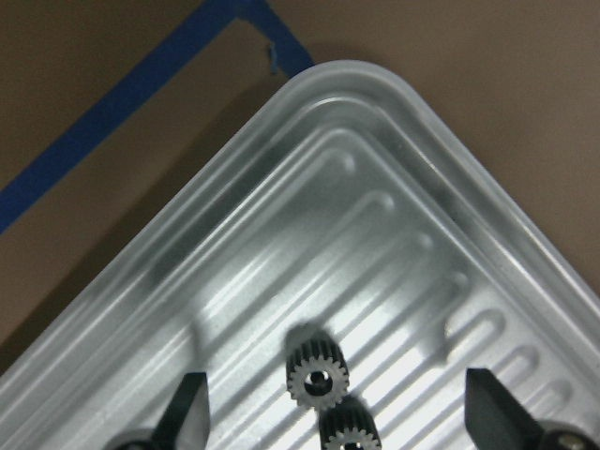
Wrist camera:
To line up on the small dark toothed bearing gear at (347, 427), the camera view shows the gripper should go down.
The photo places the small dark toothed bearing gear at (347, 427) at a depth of 6.0 inches.
